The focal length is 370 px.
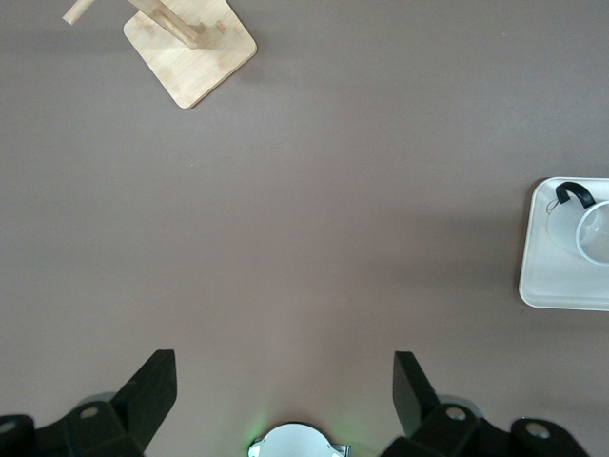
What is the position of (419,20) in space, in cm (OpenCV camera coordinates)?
(17.1, -32.5, 56.0)

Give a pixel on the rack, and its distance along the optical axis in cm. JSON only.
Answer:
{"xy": [190, 48], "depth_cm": 58.7}

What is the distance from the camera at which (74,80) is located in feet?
2.029

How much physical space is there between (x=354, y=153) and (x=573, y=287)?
434 millimetres

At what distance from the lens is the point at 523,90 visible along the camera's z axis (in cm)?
56.8

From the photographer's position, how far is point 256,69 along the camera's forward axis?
1.944 feet

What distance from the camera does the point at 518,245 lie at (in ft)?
2.021

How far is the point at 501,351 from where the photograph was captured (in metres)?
0.655

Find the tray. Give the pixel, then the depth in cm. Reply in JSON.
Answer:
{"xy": [547, 277], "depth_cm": 61.8}

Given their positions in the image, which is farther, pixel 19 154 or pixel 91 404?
pixel 19 154

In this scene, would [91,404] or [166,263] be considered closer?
[91,404]

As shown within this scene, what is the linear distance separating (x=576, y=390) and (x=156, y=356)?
2.578 feet

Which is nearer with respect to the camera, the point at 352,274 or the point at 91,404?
the point at 91,404

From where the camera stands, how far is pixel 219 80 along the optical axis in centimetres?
59.5

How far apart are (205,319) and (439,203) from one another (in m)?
0.466

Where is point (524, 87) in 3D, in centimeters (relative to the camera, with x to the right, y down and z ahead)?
(33.7, -22.5, 56.7)

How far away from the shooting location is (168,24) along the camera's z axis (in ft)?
1.590

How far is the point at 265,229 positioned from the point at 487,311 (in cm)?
41.5

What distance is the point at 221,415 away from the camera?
72.5 cm
